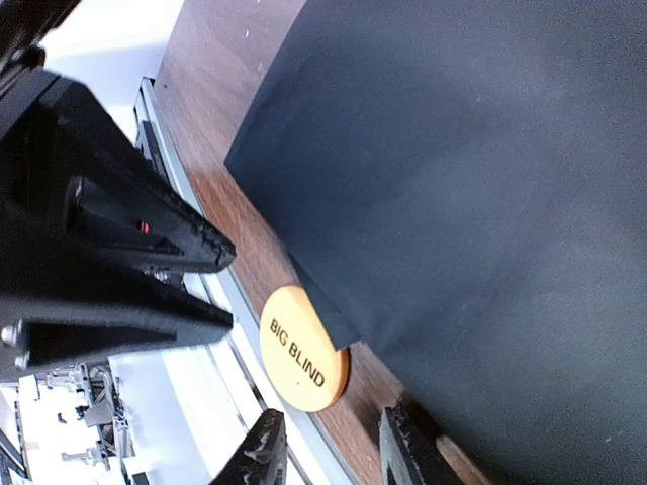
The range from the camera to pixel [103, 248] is 4 in.
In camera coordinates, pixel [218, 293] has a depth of 7 in.
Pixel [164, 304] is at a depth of 3 in.
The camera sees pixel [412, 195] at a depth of 3 in.
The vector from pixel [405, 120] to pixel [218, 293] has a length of 5 in.
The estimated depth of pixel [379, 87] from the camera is 3 in.
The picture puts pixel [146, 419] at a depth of 14 in.
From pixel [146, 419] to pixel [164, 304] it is 15 in.
